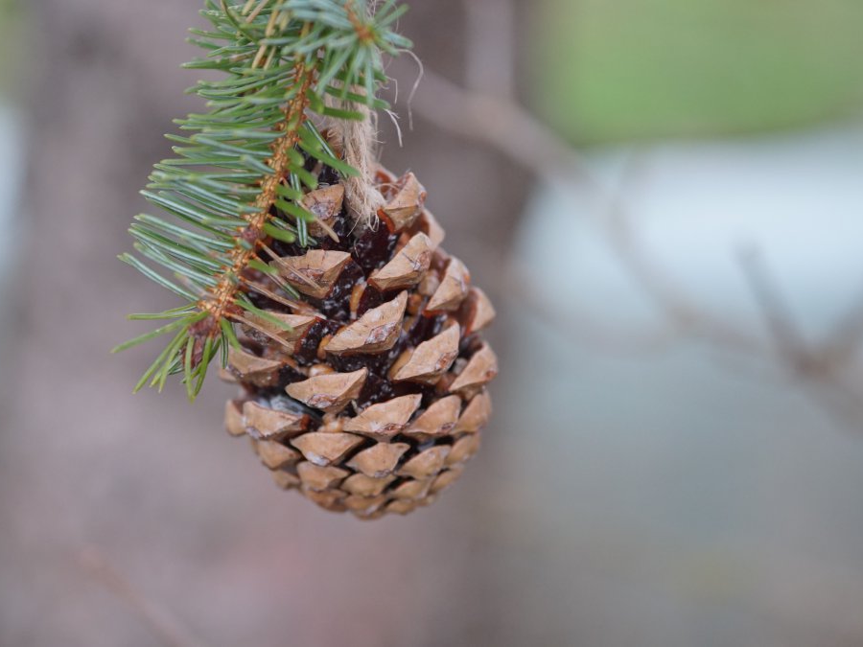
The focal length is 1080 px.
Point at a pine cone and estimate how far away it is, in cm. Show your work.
Pixel: (365, 359)
Edges: (355, 511), (379, 173)
Size in the image = sqrt((379 - 355)^2 + (511 - 173)^2) = 339 px
Physical size ≈ 7.6 cm
Distance = focal length * physical size / size in the image = 1080 * 7.6 / 339 = 24.2 cm
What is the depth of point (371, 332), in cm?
22.9
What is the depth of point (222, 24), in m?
0.22
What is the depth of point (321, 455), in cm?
24.0
